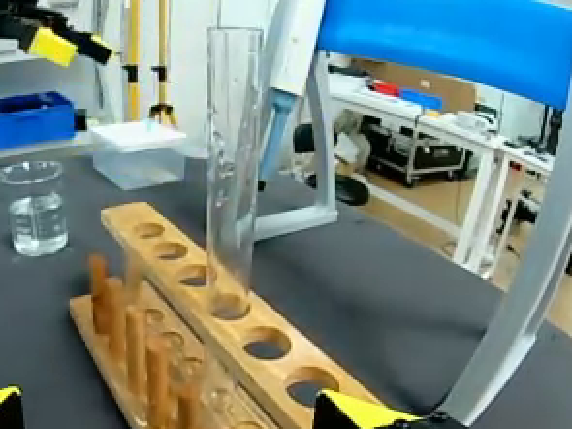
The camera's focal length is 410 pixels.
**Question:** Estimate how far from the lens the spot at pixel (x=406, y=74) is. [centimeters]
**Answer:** 305.5 centimeters

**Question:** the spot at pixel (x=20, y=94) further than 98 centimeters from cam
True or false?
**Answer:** True

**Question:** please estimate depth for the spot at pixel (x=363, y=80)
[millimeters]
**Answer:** 2251 millimeters

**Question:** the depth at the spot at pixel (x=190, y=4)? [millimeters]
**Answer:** 2277 millimeters

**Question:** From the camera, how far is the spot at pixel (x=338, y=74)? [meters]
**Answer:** 2.232 meters

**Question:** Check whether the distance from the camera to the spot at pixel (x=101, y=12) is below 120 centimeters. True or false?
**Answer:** False

